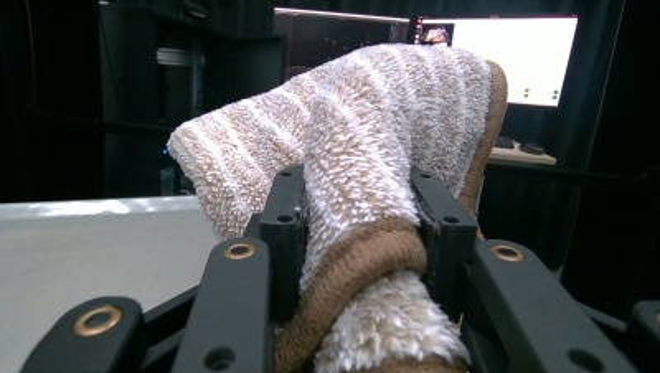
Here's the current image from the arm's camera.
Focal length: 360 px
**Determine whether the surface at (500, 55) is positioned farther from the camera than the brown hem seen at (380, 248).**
Yes.

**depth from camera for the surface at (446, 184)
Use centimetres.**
It's about 13.8 centimetres away.

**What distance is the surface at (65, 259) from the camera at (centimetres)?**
Approximately 24.0 centimetres.

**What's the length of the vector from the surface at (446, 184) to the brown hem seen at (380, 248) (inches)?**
2.9 inches

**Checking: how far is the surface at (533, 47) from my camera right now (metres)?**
The camera is 1.394 metres from the surface at (533, 47).

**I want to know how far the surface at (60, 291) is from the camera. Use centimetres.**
21.2 centimetres, roughly.

